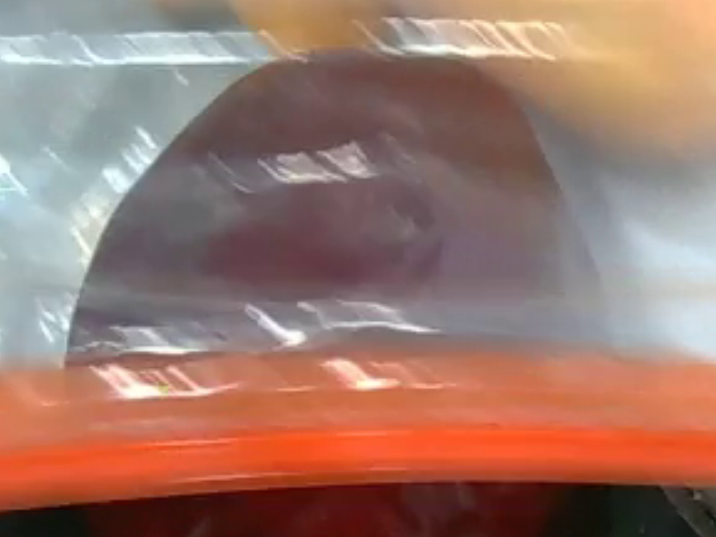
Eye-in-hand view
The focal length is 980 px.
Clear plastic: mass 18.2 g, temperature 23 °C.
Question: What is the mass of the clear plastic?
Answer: The clear plastic has a mass of 18.2 g.

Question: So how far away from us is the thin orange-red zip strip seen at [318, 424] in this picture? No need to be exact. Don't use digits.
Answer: eleven centimetres

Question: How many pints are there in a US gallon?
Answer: There are eight pints in a US gallon.

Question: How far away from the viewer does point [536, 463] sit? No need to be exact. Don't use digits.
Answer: eleven centimetres

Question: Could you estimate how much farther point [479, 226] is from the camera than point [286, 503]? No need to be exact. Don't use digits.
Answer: two centimetres

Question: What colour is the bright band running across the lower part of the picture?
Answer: The band is bright orange-red.

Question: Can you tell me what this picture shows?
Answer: It is a blurry close-up of shiny, see-through plastic with a dark rounded shape showing and a bright strip running across below it.

